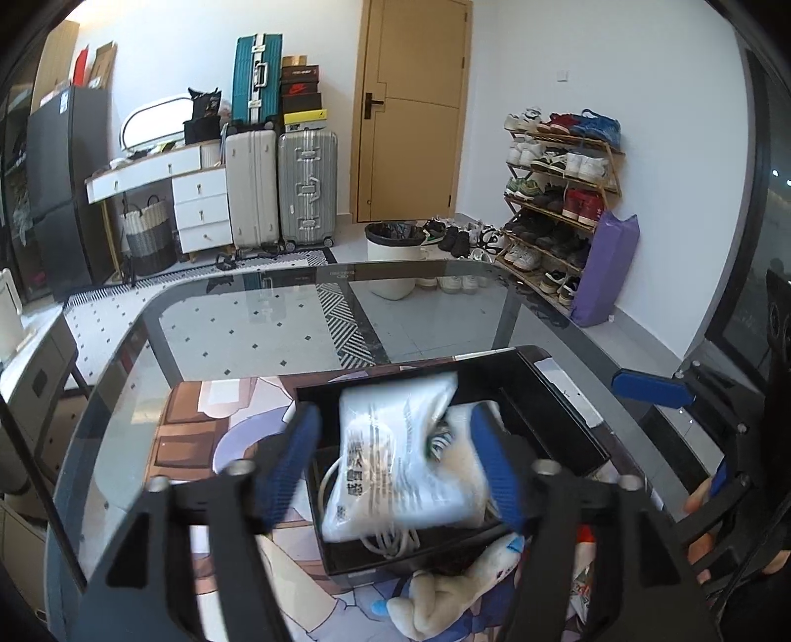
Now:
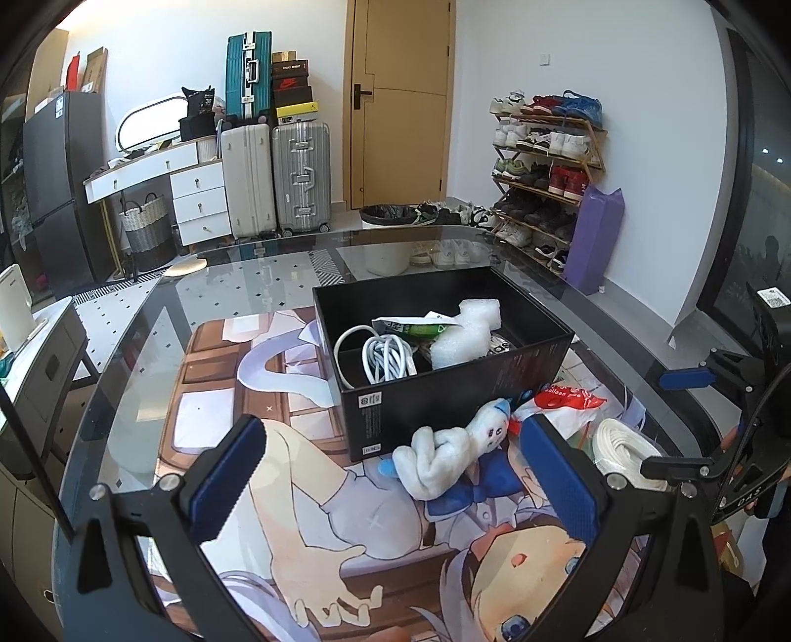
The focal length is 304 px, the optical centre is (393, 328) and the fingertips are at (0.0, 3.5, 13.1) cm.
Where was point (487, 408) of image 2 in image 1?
[497, 548]
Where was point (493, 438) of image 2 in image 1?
[502, 577]
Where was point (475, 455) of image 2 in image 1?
[479, 595]
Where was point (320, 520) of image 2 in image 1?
out of view
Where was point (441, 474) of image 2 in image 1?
[440, 624]
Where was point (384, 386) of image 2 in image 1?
[381, 562]
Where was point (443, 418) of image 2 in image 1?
[445, 557]
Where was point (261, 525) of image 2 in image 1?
out of view
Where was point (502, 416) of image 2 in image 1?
[514, 555]
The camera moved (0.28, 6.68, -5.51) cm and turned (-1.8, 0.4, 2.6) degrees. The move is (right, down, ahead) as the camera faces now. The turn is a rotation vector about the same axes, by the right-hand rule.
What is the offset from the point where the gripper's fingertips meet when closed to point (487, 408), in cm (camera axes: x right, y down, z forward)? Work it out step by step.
In image 1: (497, 548)
Lens distortion: too large to triangulate
Estimated depth ~ 19.4 cm
Right of the camera ~ 6.3 cm
Down from the camera ~ 5.4 cm
From the fingertips = (right, down, depth) - fingertips = (6.3, 5.4, 19.4) - (0.0, 3.5, 13.1) = (6.3, 1.9, 6.3) cm
Would closing now pinch that exact spot? no
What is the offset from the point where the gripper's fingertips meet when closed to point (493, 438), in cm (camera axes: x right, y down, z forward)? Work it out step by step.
In image 1: (502, 577)
Lens distortion: too large to triangulate
Estimated depth ~ 18.7 cm
Right of the camera ~ 6.7 cm
Down from the camera ~ 7.4 cm
From the fingertips = (right, down, depth) - fingertips = (6.7, 7.4, 18.7) - (0.0, 3.5, 13.1) = (6.7, 3.9, 5.6) cm
Would closing now pinch that exact spot? no
